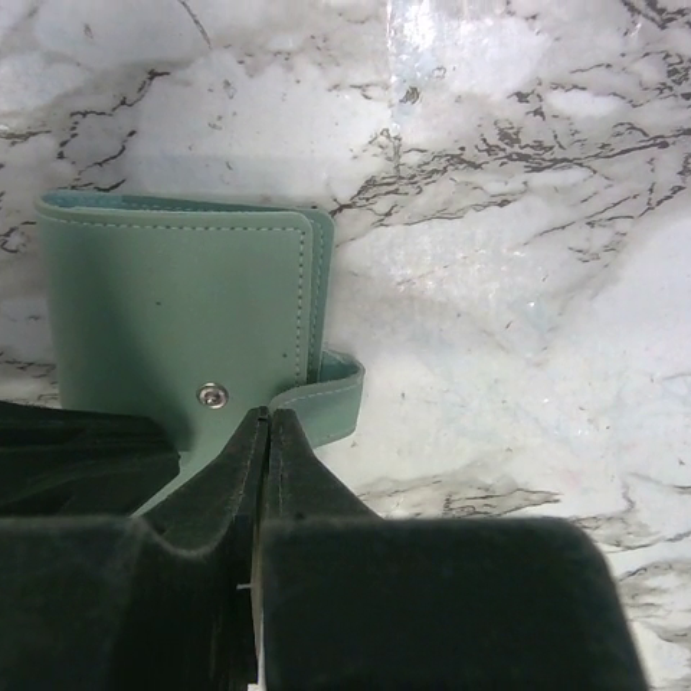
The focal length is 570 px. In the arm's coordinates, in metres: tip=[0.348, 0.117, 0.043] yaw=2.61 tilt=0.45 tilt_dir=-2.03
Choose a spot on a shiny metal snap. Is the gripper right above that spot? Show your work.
Shiny metal snap: pixel (212, 395)
Where the gripper would land: (279, 401)
Error right in the picture: about -0.019 m
Error up in the picture: about 0.003 m
Picture right, in the arm's axes = (cos(yaw), sin(yaw)) = (cos(2.61), sin(2.61)) = (-0.862, 0.507)
Picture up, in the arm's axes = (-sin(yaw), cos(yaw)) = (-0.507, -0.862)
Move = error right * picture right + error up * picture up = -0.019 * (-0.862, 0.507) + 0.003 * (-0.507, -0.862) = (0.015, -0.012) m
New position = tip + move = (0.348, 0.117) + (0.015, -0.012) = (0.363, 0.105) m
Distance to move = sqrt(0.015^2 + (-0.012)^2) = 0.019 m
Lined up (within 0.02 m)? 0.019 < 0.02, so yes
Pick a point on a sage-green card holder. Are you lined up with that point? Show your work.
Sage-green card holder: pixel (189, 303)
Where the gripper would land: (279, 401)
Error right in the picture: about -0.022 m
Error up in the picture: about 0.031 m
Picture right, in the arm's axes = (cos(yaw), sin(yaw)) = (cos(2.61), sin(2.61)) = (-0.862, 0.507)
Picture up, in the arm's axes = (-sin(yaw), cos(yaw)) = (-0.507, -0.862)
Move = error right * picture right + error up * picture up = -0.022 * (-0.862, 0.507) + 0.031 * (-0.507, -0.862) = (0.003, -0.038) m
New position = tip + move = (0.348, 0.117) + (0.003, -0.038) = (0.351, 0.079) m
Distance to move = sqrt(0.003^2 + (-0.038)^2) = 0.038 m
Lined up (within 0.02 m)? 0.038 >= 0.02, so no
